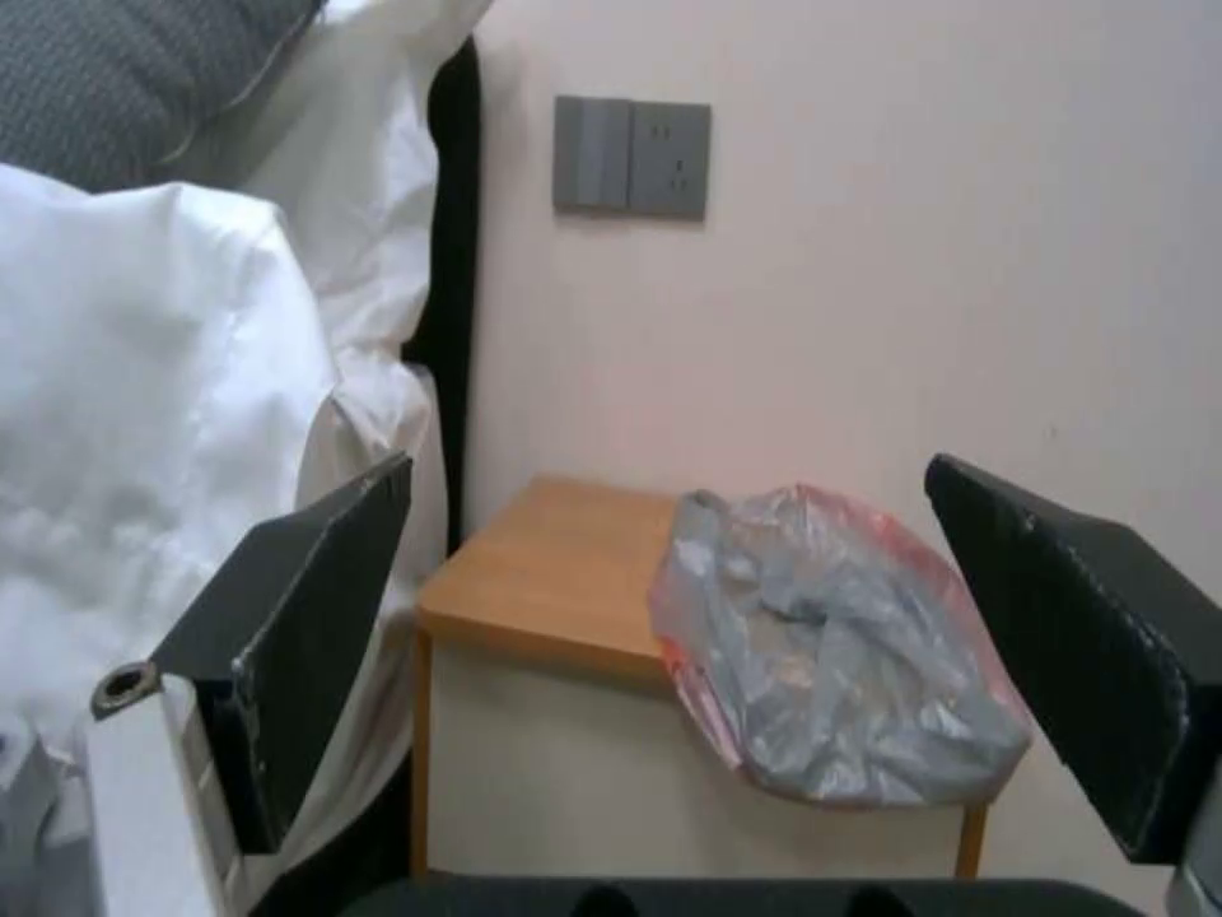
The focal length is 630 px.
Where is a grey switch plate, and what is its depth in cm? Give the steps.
Location: (668, 167)
Edge pixels: (631, 158), (708, 162)
Size in the image = sqrt((708 - 631)^2 + (162 - 158)^2) = 77 px
Actual size ≈ 8.5 cm
Distance = focal length * actual size / size in the image = 630 * 8.5 / 77 = 69.5 cm
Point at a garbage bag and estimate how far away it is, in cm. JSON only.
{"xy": [834, 664], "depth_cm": 38.2}
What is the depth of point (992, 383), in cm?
67.1
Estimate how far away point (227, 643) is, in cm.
7.5
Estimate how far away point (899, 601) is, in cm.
41.7
